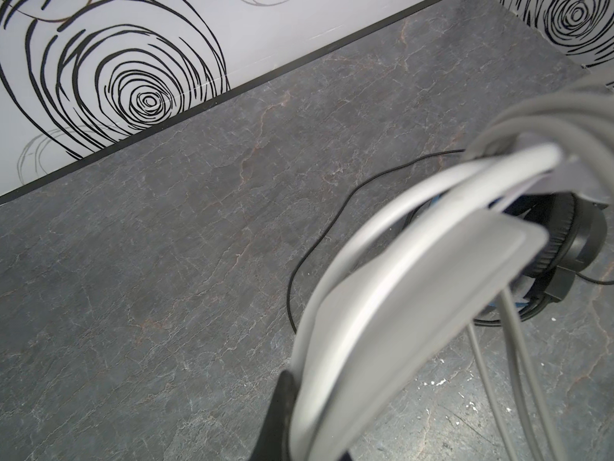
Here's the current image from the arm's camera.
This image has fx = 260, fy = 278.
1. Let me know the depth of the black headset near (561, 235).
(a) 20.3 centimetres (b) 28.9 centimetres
b
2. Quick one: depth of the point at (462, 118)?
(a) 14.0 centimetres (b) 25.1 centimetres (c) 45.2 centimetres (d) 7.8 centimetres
c
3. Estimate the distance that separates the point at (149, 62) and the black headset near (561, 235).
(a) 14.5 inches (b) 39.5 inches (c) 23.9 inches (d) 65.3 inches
c
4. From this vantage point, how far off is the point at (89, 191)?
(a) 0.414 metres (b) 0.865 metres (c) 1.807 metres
a
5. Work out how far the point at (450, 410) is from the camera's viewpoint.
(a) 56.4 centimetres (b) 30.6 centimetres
b
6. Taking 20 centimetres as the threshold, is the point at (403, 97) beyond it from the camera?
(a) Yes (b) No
a
